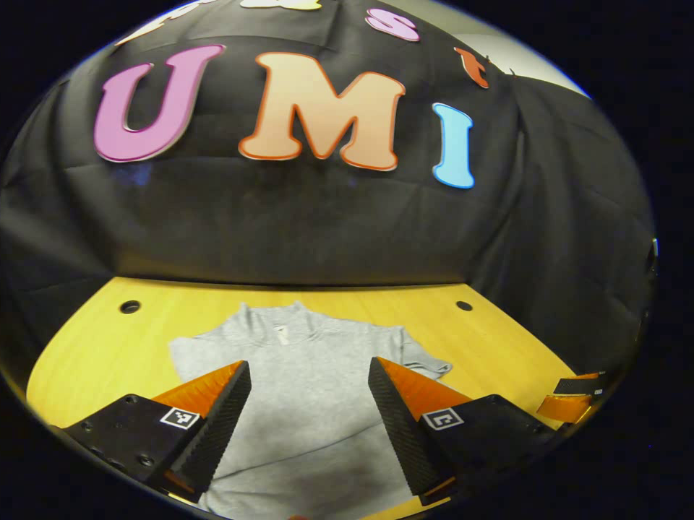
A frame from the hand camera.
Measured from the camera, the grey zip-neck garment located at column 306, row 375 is 0.295 meters away.
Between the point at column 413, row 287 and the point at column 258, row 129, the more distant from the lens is the point at column 413, row 287.
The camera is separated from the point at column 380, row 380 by 0.122 meters.
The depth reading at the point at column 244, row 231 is 0.427 meters.
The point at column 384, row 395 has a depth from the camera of 0.108 meters.
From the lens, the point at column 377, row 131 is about 0.407 meters away.
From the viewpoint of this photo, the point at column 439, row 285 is 0.701 meters away.
